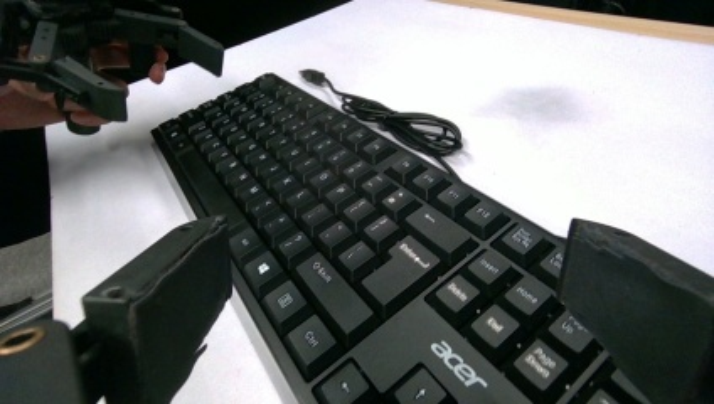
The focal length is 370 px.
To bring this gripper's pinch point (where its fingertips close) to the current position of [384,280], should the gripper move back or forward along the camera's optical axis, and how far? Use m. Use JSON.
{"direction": "forward", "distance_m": 0.049}

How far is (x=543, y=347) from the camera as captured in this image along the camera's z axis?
0.128 metres

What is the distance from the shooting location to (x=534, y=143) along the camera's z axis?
24.4 centimetres

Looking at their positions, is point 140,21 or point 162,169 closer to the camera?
point 140,21

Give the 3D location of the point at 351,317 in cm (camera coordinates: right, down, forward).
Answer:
(-0.2, 4.8, 15.2)

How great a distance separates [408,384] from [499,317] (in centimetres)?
4.3

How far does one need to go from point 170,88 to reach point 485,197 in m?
0.402

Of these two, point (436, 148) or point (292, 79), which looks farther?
point (292, 79)

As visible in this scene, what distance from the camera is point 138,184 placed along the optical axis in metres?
0.291

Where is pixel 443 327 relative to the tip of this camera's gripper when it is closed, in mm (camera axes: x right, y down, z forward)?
(25, 43, 32)

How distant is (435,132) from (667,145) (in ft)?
0.461

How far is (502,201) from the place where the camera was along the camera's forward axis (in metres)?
0.209

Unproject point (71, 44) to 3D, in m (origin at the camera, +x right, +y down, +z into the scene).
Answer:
(-0.183, -0.101, 0.234)

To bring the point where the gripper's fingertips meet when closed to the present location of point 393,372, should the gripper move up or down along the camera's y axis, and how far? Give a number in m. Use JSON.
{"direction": "down", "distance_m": 0.056}

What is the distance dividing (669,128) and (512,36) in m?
0.201

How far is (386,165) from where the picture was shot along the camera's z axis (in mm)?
224

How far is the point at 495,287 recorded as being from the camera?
0.491ft

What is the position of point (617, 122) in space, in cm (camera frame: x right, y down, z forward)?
(17.6, -5.4, 24.5)

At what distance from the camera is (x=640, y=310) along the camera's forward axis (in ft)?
0.229

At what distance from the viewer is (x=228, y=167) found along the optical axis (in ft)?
0.833

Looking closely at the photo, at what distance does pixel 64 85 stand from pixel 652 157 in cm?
34.6

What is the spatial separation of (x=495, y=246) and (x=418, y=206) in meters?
0.046

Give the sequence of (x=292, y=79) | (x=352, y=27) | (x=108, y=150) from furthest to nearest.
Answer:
(x=352, y=27) → (x=292, y=79) → (x=108, y=150)

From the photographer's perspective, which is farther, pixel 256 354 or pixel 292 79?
pixel 292 79

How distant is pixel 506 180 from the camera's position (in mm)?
222

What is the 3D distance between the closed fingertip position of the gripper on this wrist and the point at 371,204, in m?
0.091

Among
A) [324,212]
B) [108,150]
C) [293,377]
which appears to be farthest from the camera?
[108,150]
